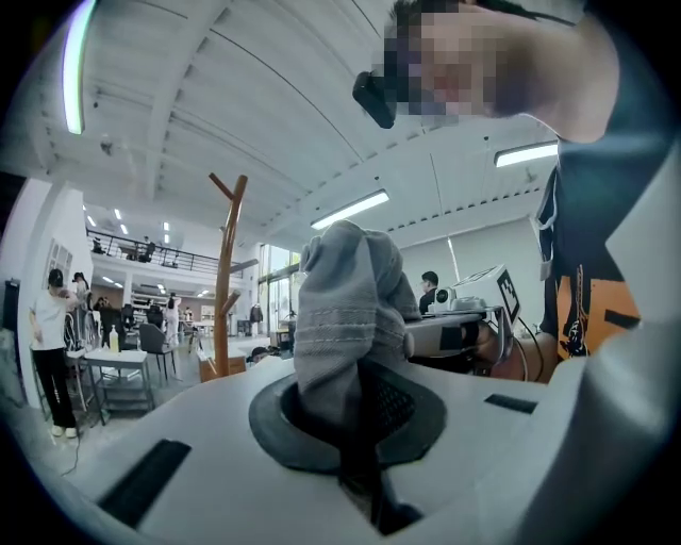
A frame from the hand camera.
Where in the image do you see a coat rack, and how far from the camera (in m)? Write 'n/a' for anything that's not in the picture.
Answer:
<226, 278>, 0.36 m
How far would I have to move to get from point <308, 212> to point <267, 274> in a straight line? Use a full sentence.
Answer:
A straight line from point <308, 212> to point <267, 274> would be 3.24 m long.
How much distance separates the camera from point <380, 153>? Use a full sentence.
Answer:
The camera is separated from point <380, 153> by 1.52 m.
